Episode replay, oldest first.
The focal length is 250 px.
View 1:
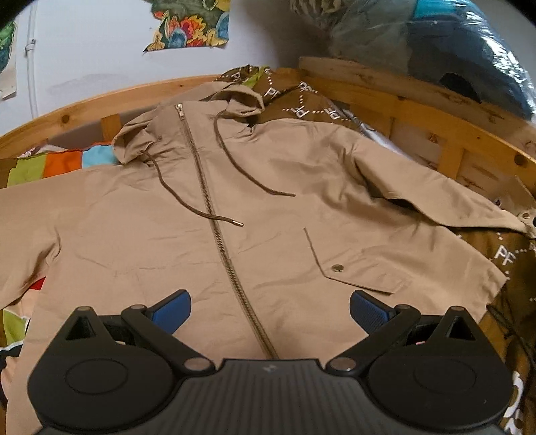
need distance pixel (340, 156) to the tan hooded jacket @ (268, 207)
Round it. 0.15 m.
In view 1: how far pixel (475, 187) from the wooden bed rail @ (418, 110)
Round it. 0.20 m.
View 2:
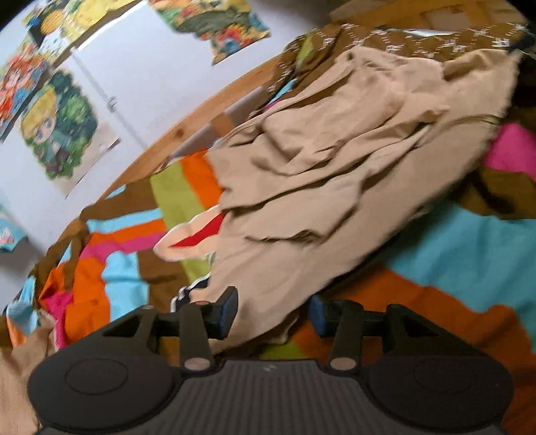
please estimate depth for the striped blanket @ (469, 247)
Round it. 0.13 m.
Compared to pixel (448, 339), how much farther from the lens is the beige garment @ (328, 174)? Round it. 0.26 m.
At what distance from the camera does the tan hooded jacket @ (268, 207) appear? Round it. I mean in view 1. 0.38 m.
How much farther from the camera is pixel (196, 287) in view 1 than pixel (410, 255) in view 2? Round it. 0.10 m.
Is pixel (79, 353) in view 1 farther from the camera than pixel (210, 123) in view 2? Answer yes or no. No.
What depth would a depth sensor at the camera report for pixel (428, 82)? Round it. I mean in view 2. 0.30 m.
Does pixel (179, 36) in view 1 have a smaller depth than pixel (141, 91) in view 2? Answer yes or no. Yes.
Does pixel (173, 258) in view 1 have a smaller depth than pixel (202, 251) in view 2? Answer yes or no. Yes.
